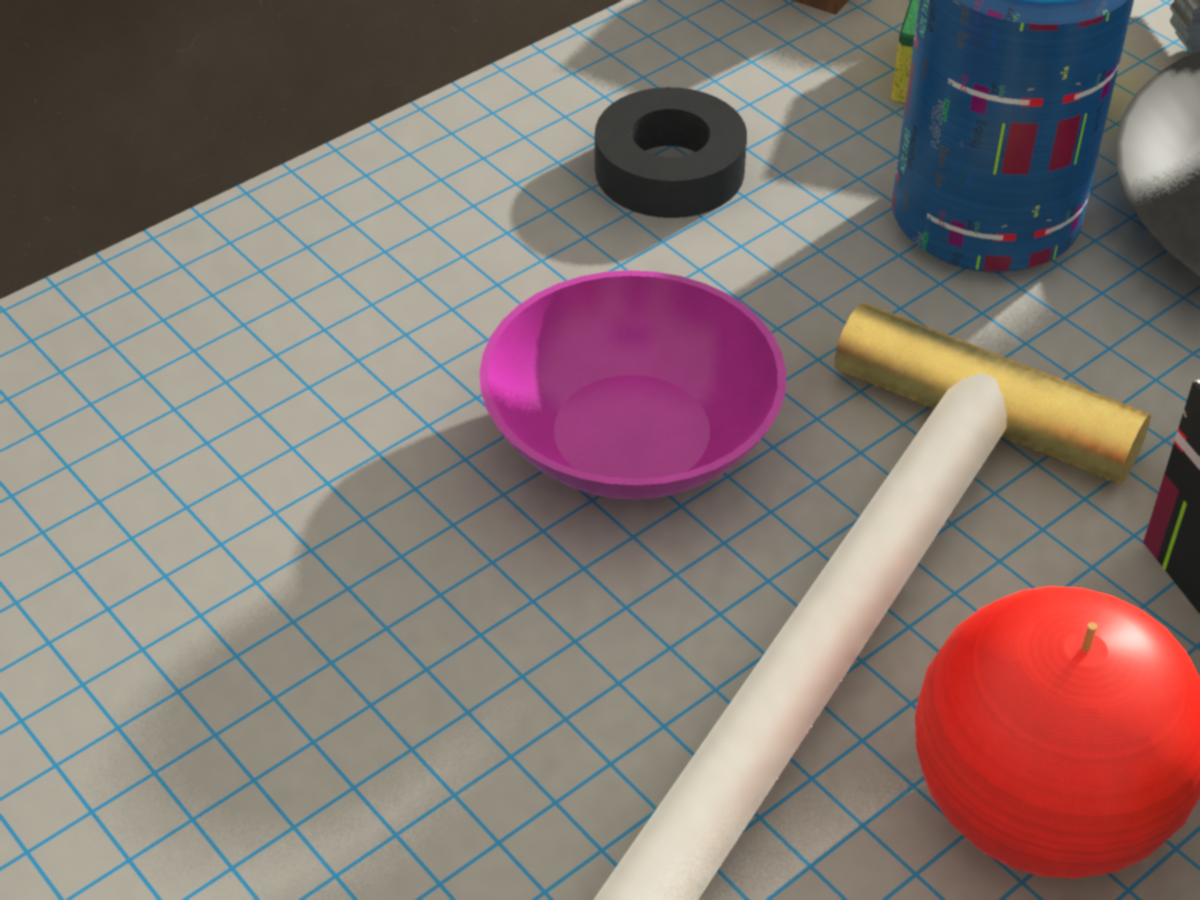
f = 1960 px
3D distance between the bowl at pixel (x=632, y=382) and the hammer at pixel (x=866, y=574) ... 0.13m
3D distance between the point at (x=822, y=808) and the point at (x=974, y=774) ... 0.07m
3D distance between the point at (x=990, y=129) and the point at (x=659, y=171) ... 0.14m
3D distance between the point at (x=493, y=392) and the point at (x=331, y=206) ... 0.16m
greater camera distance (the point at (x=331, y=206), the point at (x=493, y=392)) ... the point at (x=331, y=206)
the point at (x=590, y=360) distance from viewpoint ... 0.72m
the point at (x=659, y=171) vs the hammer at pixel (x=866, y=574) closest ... the hammer at pixel (x=866, y=574)
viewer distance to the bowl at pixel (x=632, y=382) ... 0.72m
